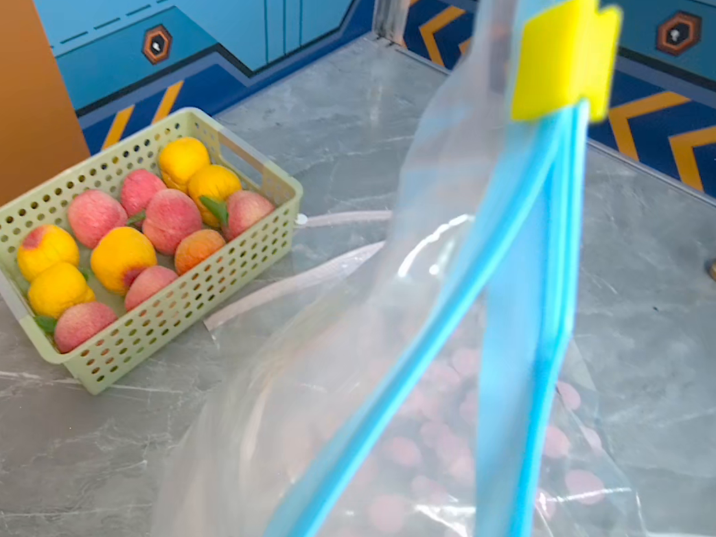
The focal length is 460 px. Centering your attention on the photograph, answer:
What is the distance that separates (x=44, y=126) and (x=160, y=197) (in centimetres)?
20.3

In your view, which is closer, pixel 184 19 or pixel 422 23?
pixel 184 19

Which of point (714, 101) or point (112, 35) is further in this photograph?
point (714, 101)

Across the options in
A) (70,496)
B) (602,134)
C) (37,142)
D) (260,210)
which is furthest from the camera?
(602,134)

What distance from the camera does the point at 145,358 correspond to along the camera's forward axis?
420mm

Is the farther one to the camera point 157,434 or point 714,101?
point 714,101

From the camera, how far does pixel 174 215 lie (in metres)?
0.470

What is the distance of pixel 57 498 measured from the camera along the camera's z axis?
0.334 m

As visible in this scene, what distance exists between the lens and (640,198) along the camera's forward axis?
0.665m

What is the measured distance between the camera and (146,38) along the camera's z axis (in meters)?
0.575

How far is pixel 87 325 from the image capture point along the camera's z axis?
37.3 centimetres

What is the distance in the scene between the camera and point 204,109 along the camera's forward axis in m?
0.708

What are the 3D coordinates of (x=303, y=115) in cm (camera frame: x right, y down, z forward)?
(-8.8, -21.1, 71.2)

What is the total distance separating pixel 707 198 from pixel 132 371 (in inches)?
27.60

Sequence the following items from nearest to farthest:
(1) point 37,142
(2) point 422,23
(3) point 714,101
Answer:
(1) point 37,142, (3) point 714,101, (2) point 422,23

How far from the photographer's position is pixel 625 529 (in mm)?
409

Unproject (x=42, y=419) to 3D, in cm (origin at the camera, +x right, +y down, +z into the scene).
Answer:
(-29.7, 13.3, 37.2)

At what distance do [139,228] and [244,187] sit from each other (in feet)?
0.433

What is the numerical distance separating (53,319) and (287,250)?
0.855 feet

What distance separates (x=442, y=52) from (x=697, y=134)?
0.382 metres

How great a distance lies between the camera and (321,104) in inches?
28.85

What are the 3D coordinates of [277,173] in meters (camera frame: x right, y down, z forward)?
(-0.090, -0.094, 0.497)

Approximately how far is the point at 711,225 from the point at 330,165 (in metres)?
0.440
